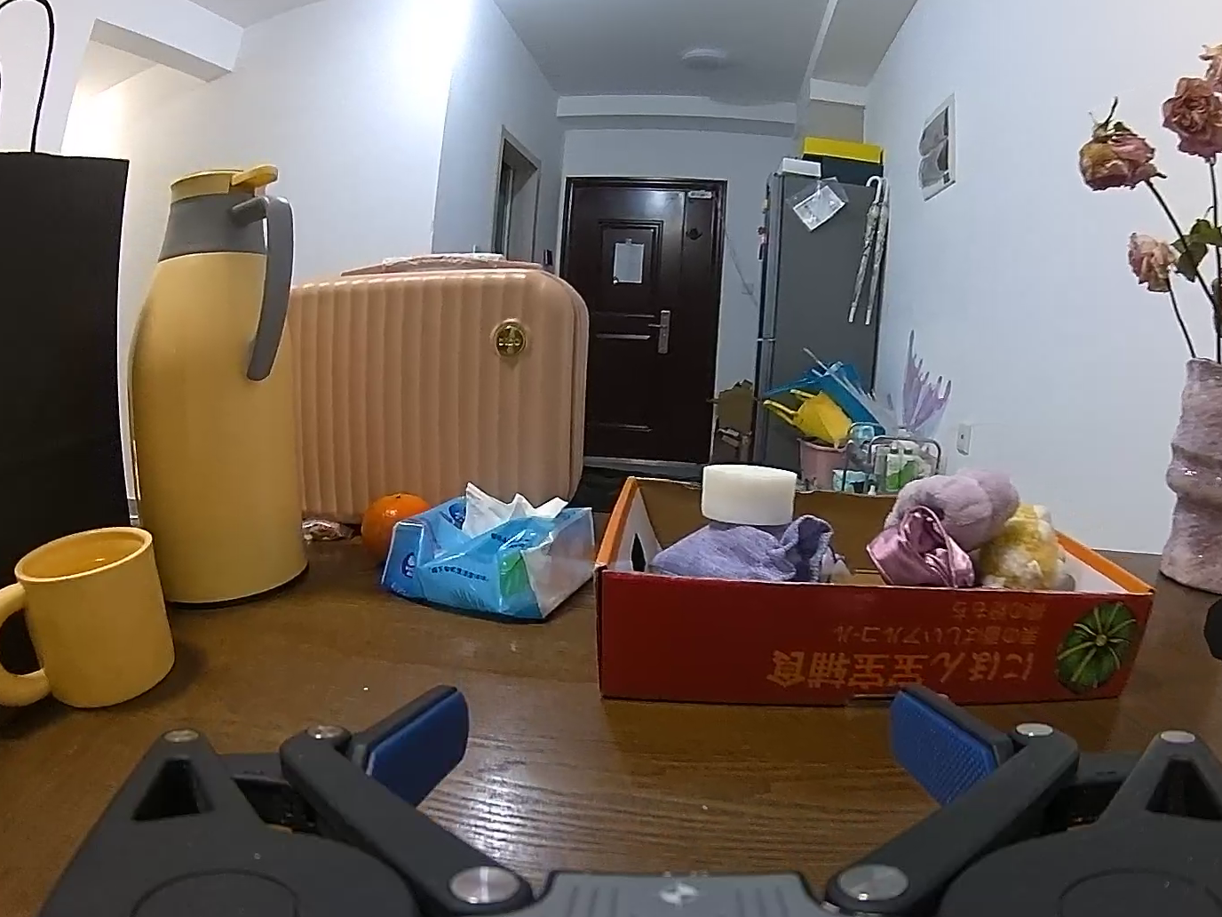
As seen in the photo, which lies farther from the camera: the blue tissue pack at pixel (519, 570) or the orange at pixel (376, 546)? orange
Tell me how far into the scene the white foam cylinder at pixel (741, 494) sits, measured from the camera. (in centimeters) 40.7
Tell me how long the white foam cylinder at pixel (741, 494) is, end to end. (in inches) 2.3
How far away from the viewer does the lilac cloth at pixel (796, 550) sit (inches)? 14.5
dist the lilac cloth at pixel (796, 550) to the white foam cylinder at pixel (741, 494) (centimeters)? 5.8
